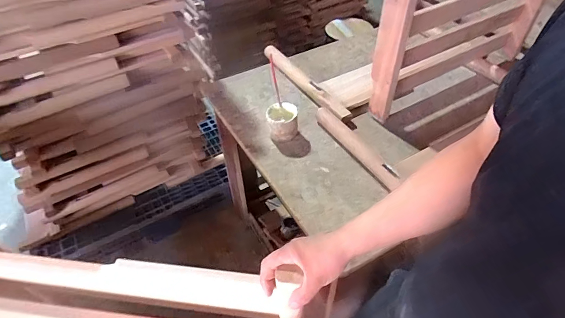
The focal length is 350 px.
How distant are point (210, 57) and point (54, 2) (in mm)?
1067

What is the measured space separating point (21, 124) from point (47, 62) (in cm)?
20.8

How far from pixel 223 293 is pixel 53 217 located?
1083 millimetres

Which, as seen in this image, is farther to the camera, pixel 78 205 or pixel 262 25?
pixel 262 25

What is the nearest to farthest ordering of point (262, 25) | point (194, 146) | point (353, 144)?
point (353, 144)
point (194, 146)
point (262, 25)

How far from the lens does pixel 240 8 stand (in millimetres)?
1925

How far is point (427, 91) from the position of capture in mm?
1156

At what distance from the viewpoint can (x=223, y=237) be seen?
1.70 meters

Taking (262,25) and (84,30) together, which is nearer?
(84,30)

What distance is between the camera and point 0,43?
3.230 ft

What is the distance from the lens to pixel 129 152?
1.39 meters

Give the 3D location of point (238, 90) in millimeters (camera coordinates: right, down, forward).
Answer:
(-146, -228, 1176)

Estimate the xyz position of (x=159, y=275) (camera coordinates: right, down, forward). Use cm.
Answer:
(-20.1, 19.0, 57.8)

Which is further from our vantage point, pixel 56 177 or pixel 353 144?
pixel 56 177

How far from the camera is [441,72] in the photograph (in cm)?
114.0

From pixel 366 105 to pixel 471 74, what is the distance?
45.1 cm

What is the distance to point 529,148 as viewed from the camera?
29.3cm

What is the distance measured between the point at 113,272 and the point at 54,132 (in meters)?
0.80

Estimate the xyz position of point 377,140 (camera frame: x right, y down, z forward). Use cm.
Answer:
(26.9, -5.2, 100.5)

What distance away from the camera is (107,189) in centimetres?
141.8

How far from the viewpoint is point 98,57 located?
111.7 centimetres

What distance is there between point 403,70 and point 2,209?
1.95m

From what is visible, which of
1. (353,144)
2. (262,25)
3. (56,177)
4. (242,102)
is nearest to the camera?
(353,144)
